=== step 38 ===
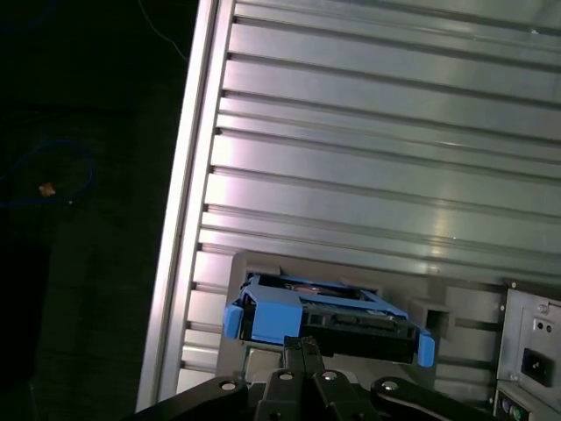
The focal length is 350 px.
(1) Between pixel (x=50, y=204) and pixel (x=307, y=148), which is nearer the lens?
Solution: pixel (x=307, y=148)
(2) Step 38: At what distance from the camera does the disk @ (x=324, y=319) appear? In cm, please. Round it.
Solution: around 20 centimeters
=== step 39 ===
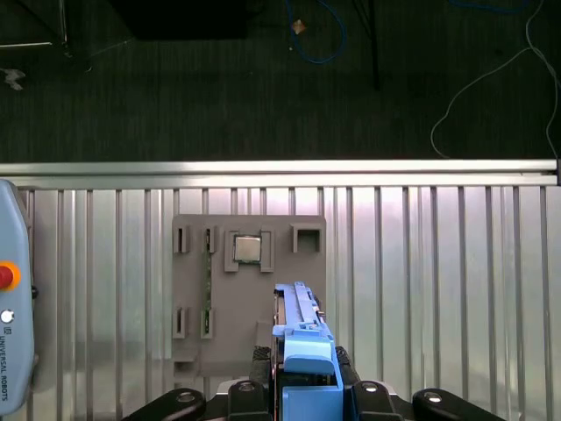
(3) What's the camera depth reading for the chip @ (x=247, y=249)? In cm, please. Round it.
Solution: around 45 centimeters
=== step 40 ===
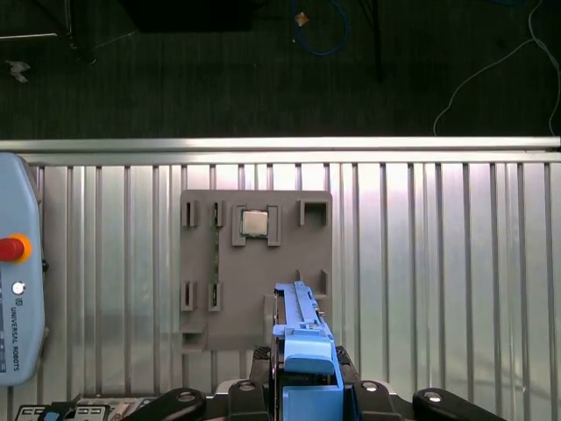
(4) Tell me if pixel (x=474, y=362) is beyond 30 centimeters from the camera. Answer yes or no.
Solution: yes
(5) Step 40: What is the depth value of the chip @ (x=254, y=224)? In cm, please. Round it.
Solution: around 46 centimeters
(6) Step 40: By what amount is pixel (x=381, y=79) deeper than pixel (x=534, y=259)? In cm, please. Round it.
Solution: around 81 centimeters
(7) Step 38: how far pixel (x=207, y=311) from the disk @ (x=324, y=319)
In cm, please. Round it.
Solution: around 18 centimeters
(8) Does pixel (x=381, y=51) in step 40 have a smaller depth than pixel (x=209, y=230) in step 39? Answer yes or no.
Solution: no
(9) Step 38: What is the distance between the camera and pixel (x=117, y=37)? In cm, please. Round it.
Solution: around 118 centimeters
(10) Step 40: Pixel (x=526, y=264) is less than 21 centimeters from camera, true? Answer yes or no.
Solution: no
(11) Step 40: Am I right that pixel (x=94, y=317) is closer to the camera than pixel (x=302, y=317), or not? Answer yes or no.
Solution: no
